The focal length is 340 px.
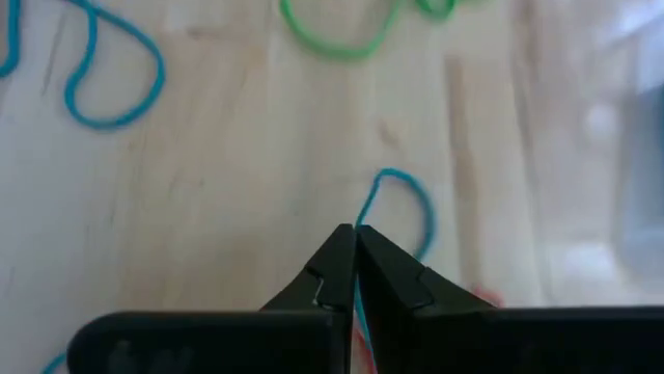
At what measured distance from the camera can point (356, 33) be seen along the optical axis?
162mm

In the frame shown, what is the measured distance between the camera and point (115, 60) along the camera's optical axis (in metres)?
0.13

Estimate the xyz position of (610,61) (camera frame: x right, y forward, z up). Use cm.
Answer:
(17.3, 20.6, 7.6)

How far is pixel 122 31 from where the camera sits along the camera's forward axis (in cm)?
13.4

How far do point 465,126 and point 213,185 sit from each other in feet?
0.40

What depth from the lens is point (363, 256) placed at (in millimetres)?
90

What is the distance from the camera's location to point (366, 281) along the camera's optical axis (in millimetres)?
90

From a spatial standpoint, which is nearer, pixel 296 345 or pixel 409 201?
pixel 296 345

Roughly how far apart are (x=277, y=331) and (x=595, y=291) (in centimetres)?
18.9

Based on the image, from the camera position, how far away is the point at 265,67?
0.479 ft

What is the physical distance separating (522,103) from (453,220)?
0.265 feet

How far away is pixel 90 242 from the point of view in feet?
0.37

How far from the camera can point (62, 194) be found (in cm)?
11.5

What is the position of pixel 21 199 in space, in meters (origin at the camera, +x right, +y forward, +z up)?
(-0.103, 0.112, -0.005)

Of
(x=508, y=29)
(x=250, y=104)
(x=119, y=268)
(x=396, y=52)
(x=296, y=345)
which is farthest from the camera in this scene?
(x=508, y=29)

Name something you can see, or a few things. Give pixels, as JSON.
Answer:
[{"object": "thin blue rubber band", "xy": [399, 212]}]

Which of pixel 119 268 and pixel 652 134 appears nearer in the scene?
pixel 119 268

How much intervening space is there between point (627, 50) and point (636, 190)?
9.5cm
